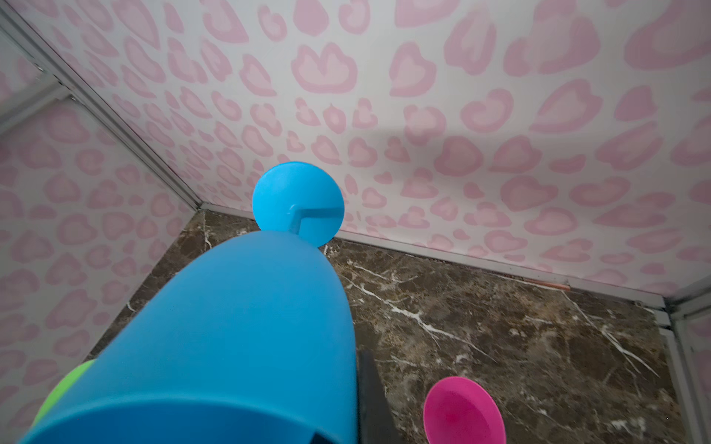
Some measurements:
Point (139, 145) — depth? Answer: 66.0 centimeters
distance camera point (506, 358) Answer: 43.1 centimeters
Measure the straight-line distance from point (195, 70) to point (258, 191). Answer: 38.7 centimeters
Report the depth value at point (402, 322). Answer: 49.5 centimeters
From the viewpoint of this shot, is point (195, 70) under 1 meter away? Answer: yes
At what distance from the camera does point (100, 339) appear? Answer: 62.1 centimeters
